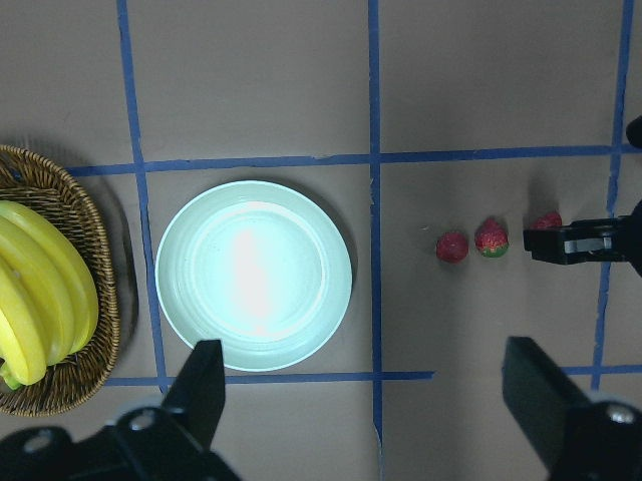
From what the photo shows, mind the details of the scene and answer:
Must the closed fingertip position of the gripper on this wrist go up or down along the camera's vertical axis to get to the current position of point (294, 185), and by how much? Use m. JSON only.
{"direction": "up", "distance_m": 0.092}

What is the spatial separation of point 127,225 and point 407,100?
31.1 cm

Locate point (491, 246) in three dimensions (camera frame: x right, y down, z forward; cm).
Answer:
(15.7, 0.7, 45.6)

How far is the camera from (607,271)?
1.599 ft

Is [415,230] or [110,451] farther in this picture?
[415,230]

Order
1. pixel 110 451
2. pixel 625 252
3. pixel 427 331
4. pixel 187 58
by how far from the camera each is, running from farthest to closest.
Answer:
pixel 427 331 > pixel 187 58 > pixel 625 252 > pixel 110 451

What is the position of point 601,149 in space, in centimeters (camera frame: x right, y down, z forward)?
(26.9, -8.8, 46.3)

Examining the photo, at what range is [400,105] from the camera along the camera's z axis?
0.457 m

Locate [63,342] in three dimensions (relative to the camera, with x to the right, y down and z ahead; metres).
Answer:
(-0.248, 0.097, 0.438)

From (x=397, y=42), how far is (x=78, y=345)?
431mm

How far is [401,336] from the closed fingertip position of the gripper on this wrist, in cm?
35.9

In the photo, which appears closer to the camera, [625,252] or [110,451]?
[110,451]

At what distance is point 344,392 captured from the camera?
520 millimetres

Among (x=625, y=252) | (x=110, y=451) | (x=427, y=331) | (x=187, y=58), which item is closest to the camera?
(x=110, y=451)

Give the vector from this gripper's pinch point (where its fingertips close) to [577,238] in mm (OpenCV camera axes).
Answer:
(179, -38, 202)

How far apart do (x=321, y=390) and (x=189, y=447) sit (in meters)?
0.450

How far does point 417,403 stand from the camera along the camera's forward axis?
1.711ft

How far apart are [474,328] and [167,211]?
13.64 inches

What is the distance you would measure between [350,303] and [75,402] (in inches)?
11.88

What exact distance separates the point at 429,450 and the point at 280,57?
45.3 cm

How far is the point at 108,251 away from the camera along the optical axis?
0.456 m

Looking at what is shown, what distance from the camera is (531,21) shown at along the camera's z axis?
44.0 cm

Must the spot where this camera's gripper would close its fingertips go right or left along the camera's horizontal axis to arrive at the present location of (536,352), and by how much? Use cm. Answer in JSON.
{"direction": "right", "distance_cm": 4.6}

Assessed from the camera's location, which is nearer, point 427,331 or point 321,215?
point 321,215

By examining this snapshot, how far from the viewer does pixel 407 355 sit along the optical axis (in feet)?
1.675

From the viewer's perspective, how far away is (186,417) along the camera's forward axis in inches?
4.31

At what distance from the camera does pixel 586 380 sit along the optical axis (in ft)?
1.680
